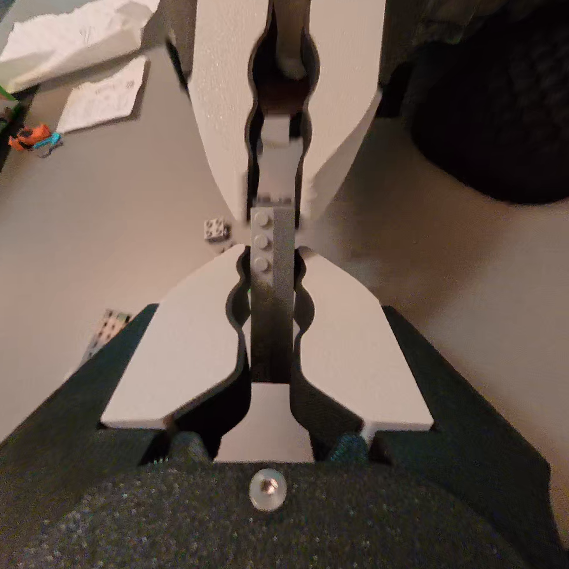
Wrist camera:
the spot at x=375, y=270 distance to camera ... 21.6 centimeters
the grey counter at x=102, y=232 distance to camera ... 27.9 centimeters
the spot at x=288, y=43 distance to camera ... 14.1 centimeters
the small pale grey brick at x=215, y=229 distance to camera ... 24.2 centimeters
the spot at x=149, y=461 distance to camera ... 5.9 centimeters
the spot at x=93, y=182 distance to camera ... 30.6 centimeters
depth to the spot at x=61, y=414 ... 6.3 centimeters
